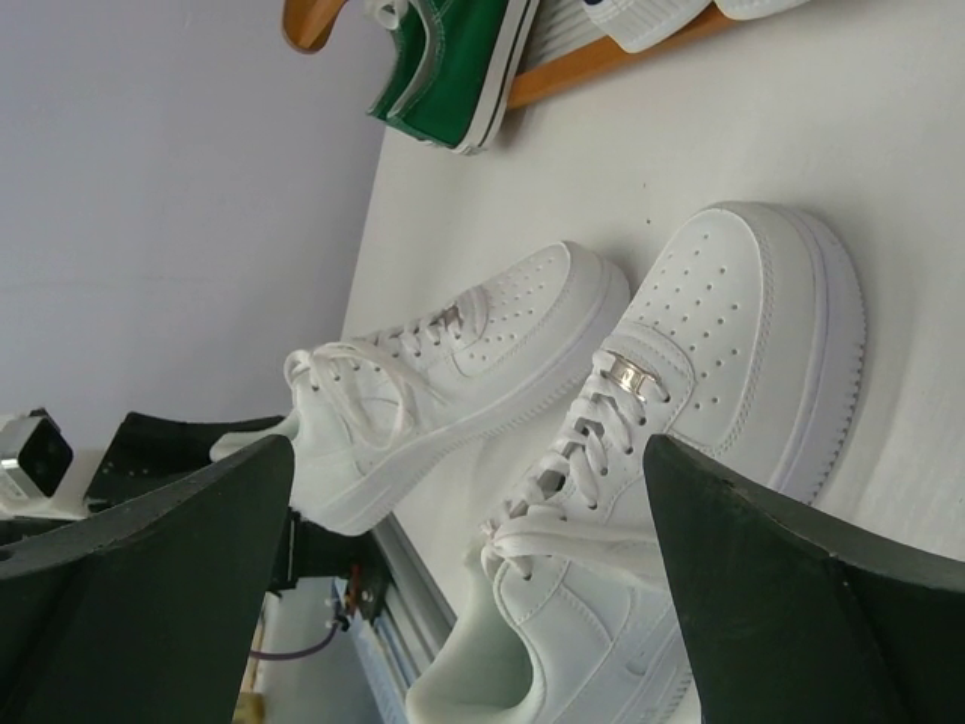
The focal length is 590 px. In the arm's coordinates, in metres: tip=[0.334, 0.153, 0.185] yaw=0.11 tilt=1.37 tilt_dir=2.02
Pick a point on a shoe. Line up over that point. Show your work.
Shoe: pixel (732, 355)
Going straight down, the gripper lands at: (813, 484)
Error right in the picture ~ -0.003 m
Error up in the picture ~ 0.048 m
Picture right, in the arm's axes = (cos(yaw), sin(yaw)) = (cos(0.11), sin(0.11)) = (0.994, 0.110)
Picture up, in the arm's axes = (-sin(yaw), cos(yaw)) = (-0.110, 0.994)
Move = error right * picture right + error up * picture up = -0.003 * (0.994, 0.110) + 0.048 * (-0.110, 0.994) = (-0.008, 0.047) m
Target = tip + move = (0.334, 0.153) + (-0.008, 0.047) = (0.326, 0.200) m
Length of the move = sqrt((-0.008)**2 + 0.047**2) = 0.048 m
Already lined up (within 0.02 m)? 0.048 >= 0.02, so no
